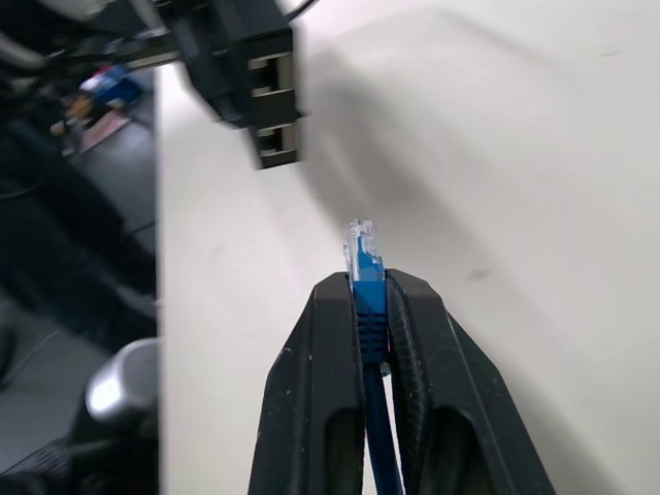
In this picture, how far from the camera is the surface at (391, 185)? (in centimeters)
Approx. 21.8 cm.
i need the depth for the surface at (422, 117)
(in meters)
Approx. 0.236 m.
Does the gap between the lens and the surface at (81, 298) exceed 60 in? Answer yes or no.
No.
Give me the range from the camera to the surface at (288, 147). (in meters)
Approx. 0.162 m.
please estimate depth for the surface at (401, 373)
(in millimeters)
Approx. 71 mm.
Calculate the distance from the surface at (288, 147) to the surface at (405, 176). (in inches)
Approx. 3.1 in.
